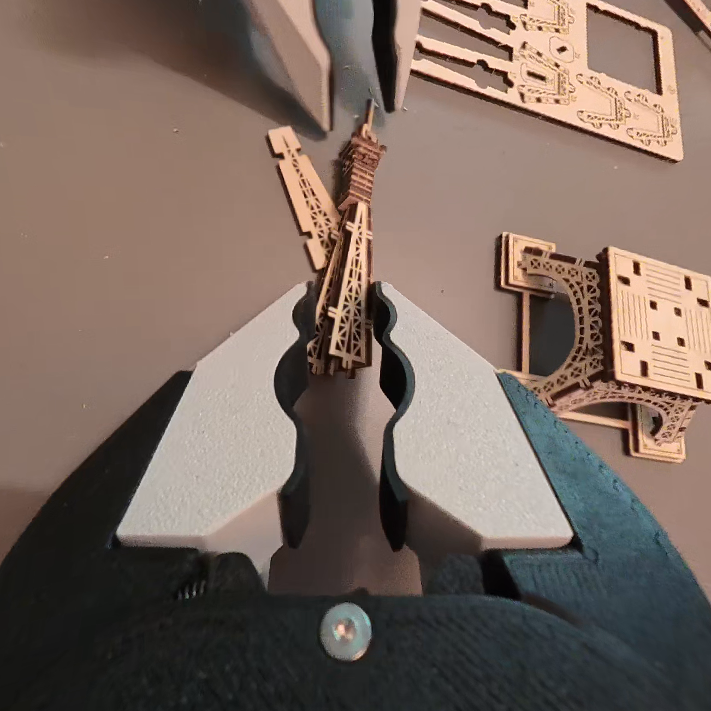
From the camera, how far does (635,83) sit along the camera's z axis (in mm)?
230

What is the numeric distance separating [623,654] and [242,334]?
8.7cm

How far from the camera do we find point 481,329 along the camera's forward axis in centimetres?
17.6

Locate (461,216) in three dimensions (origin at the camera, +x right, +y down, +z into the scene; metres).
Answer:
(0.045, -0.060, 0.184)

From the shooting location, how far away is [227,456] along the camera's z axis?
0.249 feet

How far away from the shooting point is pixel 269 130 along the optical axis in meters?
0.163

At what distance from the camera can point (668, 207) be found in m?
0.217

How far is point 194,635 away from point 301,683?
0.043 feet

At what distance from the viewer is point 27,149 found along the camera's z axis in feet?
0.462

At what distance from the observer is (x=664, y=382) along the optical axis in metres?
0.147

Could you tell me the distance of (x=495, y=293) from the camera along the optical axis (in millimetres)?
181

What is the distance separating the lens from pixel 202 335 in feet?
0.479

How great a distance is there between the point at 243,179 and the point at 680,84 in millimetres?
252

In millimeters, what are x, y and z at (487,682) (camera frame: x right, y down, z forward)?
(14, 34, 49)

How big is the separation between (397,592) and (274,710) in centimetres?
11.2

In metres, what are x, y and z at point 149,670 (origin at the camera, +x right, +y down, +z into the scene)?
(-0.022, 0.033, 0.048)
